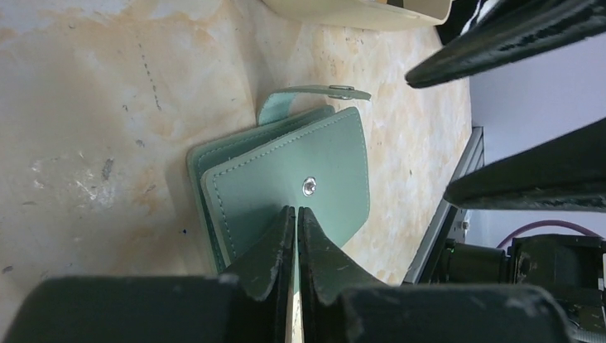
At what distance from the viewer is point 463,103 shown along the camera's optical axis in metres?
0.504

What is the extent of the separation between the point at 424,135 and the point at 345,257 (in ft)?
0.986

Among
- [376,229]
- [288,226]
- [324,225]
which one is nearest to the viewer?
[288,226]

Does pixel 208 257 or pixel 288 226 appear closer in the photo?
pixel 288 226

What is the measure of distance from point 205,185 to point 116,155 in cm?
2.9

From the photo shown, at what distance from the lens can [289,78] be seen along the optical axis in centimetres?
17.6

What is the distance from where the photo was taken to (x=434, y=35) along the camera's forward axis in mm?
378

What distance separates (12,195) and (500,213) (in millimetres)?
742

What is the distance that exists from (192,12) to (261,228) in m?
0.084

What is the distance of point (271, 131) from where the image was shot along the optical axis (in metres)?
0.159

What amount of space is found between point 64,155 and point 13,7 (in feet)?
0.124

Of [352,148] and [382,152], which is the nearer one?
[352,148]

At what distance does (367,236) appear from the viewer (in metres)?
0.261

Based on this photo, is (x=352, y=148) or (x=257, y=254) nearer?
(x=257, y=254)

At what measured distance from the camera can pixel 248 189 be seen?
0.133m

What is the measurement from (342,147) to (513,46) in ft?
0.322

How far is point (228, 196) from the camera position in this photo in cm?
12.6

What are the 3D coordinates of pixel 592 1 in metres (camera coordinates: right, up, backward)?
(0.066, 0.039, -0.082)

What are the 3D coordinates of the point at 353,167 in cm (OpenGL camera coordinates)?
(2.7, 0.2, -19.3)

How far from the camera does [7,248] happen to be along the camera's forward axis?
8.6 cm

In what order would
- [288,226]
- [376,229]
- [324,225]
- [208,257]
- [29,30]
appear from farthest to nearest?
[376,229] > [324,225] > [208,257] > [288,226] > [29,30]

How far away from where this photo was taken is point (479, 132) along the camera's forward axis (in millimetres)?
620

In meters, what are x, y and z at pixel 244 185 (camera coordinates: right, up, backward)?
(-0.022, -0.005, -0.131)
